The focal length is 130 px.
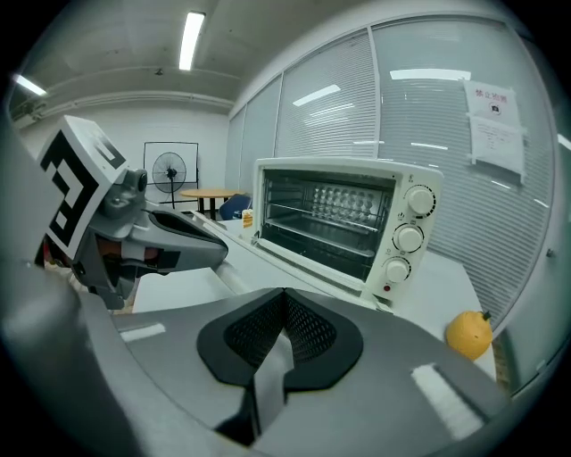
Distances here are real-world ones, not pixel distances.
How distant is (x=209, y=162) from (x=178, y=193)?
1.001 meters

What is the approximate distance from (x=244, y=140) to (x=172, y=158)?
4.901 feet

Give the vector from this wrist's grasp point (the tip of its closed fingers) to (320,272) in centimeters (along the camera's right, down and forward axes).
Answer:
(8.3, 5.7, 17.5)

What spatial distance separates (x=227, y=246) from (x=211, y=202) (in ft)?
5.987

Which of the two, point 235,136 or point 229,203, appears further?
point 235,136

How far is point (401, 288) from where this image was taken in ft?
0.605

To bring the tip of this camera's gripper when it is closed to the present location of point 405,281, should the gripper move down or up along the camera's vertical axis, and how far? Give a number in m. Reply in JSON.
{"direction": "down", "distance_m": 0.051}

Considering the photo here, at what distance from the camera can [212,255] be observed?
0.422 feet

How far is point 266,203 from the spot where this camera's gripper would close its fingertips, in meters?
0.314

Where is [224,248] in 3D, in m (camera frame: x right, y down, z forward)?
(-0.070, 0.029, 0.143)

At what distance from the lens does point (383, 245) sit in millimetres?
204

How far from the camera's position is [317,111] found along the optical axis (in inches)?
35.19

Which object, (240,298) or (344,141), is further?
(344,141)

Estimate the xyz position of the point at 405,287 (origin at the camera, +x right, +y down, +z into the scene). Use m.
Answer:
(0.215, 0.117, 0.181)

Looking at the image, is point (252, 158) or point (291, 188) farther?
point (252, 158)

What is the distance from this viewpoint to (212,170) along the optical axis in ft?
9.324

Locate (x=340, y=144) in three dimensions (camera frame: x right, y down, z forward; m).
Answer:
(0.370, -0.542, 0.808)

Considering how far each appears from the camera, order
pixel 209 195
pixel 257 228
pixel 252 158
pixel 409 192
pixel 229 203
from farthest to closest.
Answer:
pixel 252 158 → pixel 209 195 → pixel 229 203 → pixel 257 228 → pixel 409 192

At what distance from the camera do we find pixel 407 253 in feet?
0.572

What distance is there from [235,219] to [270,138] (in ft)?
3.401

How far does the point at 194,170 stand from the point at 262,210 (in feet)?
10.115

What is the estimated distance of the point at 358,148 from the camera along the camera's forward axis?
0.721 m

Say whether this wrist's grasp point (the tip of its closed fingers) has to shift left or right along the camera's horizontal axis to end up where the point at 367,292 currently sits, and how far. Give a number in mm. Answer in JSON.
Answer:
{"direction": "right", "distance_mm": 166}

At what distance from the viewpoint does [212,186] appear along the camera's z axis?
2.940 metres

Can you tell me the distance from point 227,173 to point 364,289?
3.309 m

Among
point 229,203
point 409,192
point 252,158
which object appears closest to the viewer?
point 409,192

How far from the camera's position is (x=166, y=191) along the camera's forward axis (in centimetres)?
208.6
